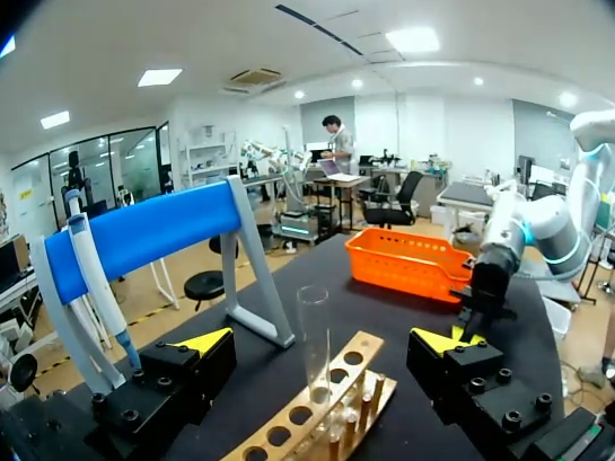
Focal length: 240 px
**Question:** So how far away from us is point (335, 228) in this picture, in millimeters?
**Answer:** 3101 mm.

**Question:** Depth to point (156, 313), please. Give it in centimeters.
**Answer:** 162.5 cm.

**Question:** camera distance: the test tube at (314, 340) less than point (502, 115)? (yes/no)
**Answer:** Yes.

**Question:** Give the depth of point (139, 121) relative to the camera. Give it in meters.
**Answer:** 4.191 m.

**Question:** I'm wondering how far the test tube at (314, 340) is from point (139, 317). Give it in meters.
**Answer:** 2.113 m.

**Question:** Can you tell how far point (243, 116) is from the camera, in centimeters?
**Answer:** 501.3 cm.

